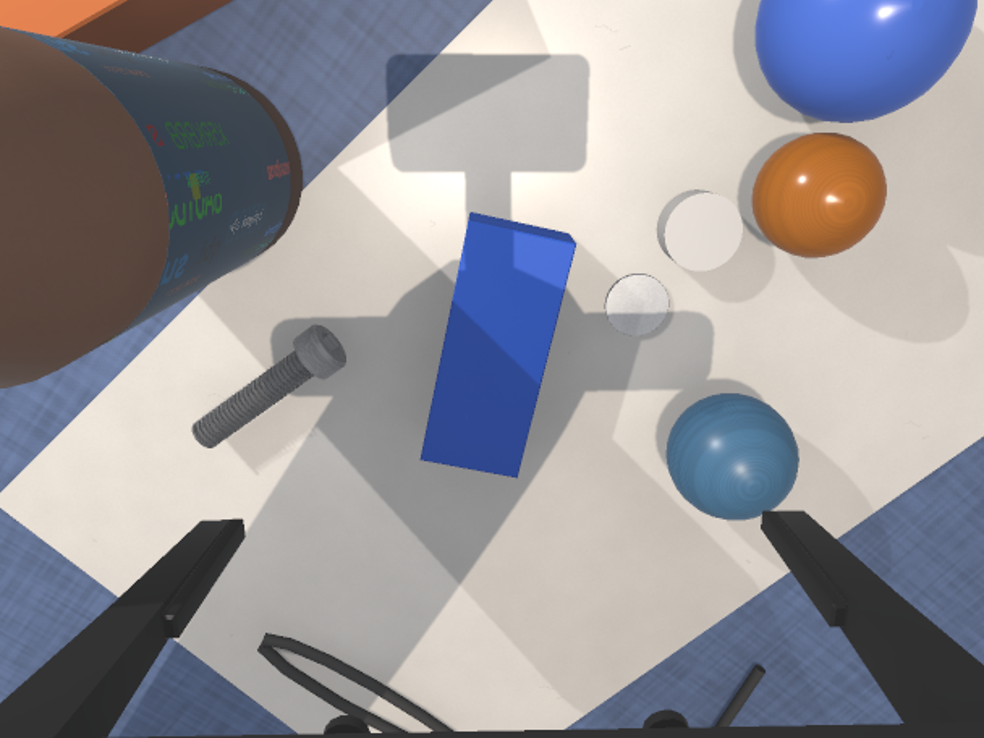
Q1. On which side, left or right, of the fingers is the bottle?
A1. Left.

Q2. the coin near (636, 305) or the spot at pixel (266, 436) closer to fingers
A2. The coin near (636, 305).

Q3. Can you tell which is nearer the fingertips, the ball near (861, 33) or the ball near (732, 457)?
A3. The ball near (732, 457).

Q4. Which way, up or down in its own camera frame, should the end effector shift to point directly at the ball near (819, 195)?
A4. Up.

Q5. relative position of the block near (497, 343) wrt fingertips in gripper coords
A5. Left: 1 millimeter, then up: 8 millimeters, then forward: 105 millimeters.

Q6. wrist camera vertical offset from the tool axis to the cap near (699, 230)
A6. Up: 45 millimeters.

Q7. Distance the end effector must still advance to draw level with the bolt?
A7. About 113 millimeters.

